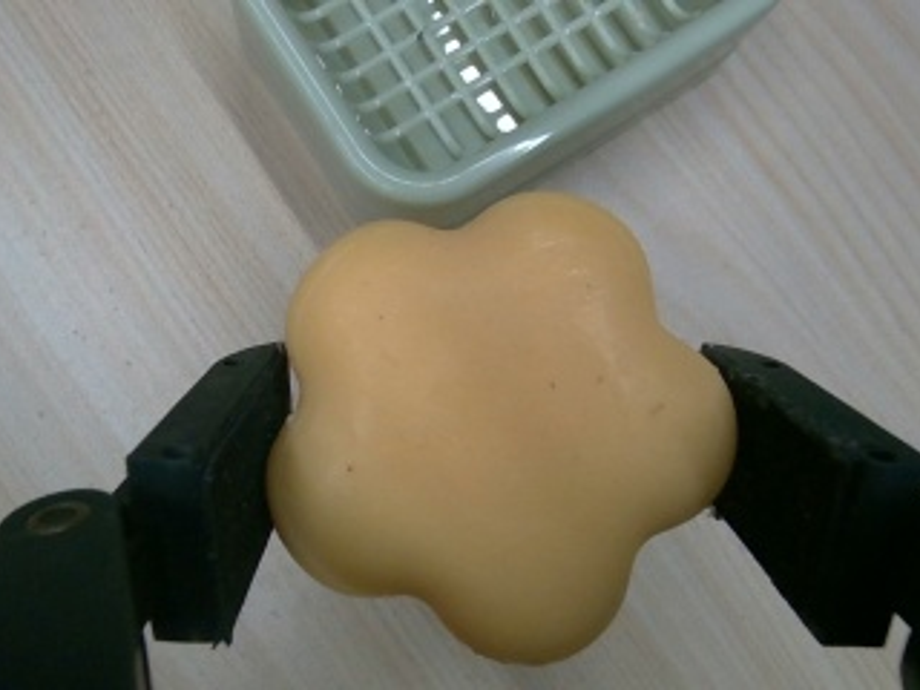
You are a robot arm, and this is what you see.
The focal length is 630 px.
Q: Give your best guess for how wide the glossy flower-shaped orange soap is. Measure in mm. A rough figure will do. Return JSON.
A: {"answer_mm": 58}
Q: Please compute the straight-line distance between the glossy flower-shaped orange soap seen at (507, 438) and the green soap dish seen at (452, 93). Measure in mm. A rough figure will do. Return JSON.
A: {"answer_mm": 105}
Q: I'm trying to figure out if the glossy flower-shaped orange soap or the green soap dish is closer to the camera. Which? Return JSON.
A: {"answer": "glossy flower-shaped orange soap"}
